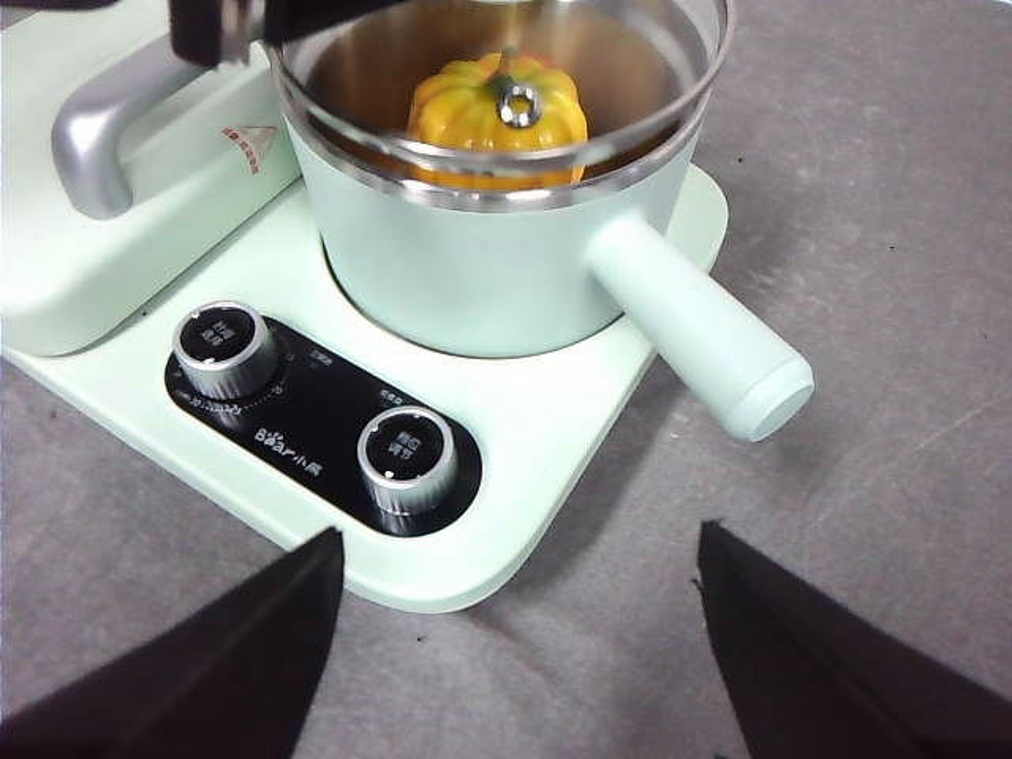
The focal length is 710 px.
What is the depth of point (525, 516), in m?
0.25
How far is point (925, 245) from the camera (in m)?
0.41
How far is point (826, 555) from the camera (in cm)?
30.7
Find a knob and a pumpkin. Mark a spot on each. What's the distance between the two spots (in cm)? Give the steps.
Knob: at (223, 343), depth ≈ 26.3 cm
Pumpkin: at (500, 101), depth ≈ 29.9 cm
Gap across the image ≈ 14.4 cm
Depth gap = 29.9 - 26.3 = 3.6 cm
Straight-line distance = √(gap across the image² + depth gap²) = √(14.4² + 3.6²) = 14.8 cm
